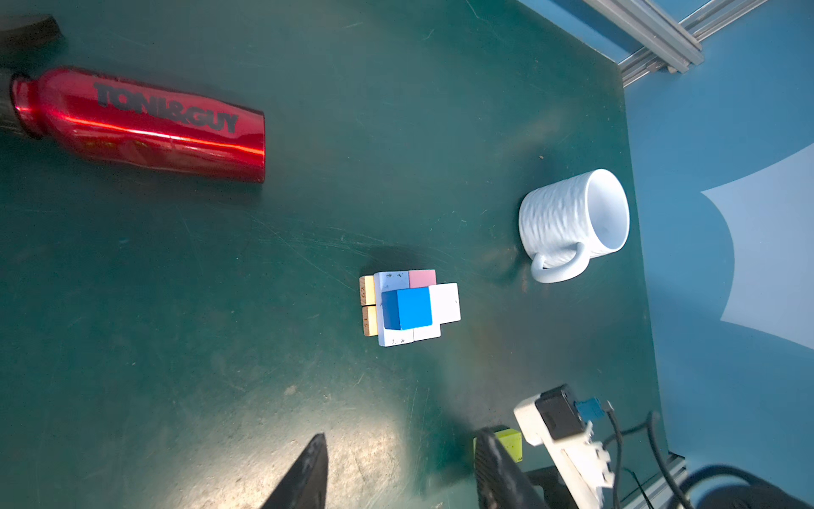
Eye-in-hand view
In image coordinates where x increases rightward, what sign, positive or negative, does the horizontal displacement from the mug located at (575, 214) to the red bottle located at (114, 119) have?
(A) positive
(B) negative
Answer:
(B)
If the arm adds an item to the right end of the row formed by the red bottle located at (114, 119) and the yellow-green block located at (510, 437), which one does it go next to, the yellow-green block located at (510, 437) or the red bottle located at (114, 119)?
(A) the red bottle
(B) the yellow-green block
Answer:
(B)
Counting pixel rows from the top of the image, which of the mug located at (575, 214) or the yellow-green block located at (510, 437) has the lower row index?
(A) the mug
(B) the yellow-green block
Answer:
(A)
